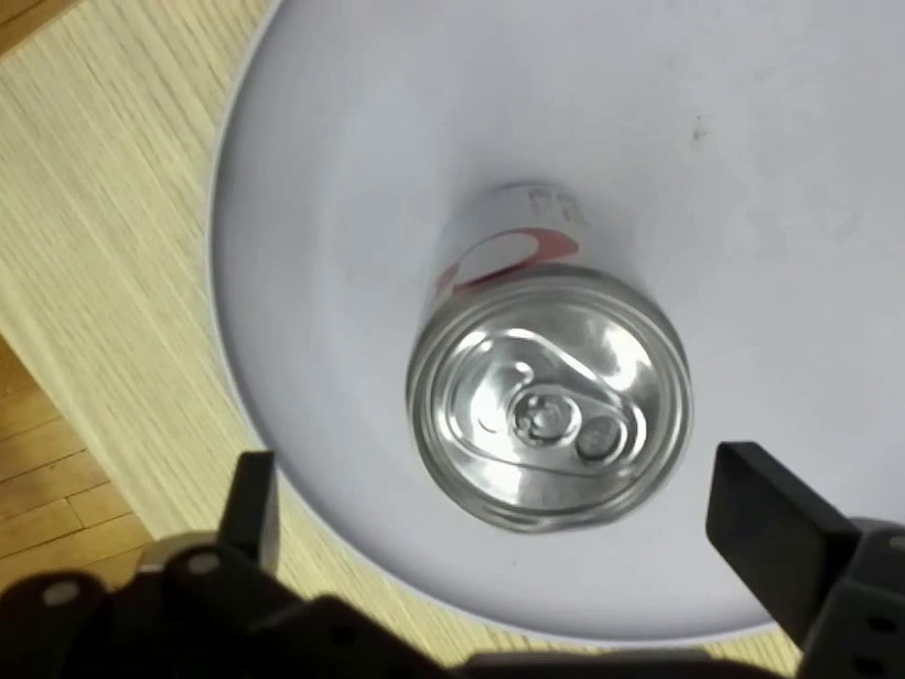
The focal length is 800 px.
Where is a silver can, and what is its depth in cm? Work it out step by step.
Pixel: (549, 400)
Endpoints: (422, 458), (635, 291)
Span in pixels = √((635 - 422)² + (458 - 291)²) = 271 px
Physical span ≈ 5.3 cm
Depth = focal length · physical span / span in pixels = 800 · 5.3 / 271 = 15.6 cm
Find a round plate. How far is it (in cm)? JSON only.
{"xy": [789, 147], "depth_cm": 22.9}
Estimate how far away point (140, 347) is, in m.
0.284
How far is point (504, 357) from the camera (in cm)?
15.4
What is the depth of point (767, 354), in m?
0.253
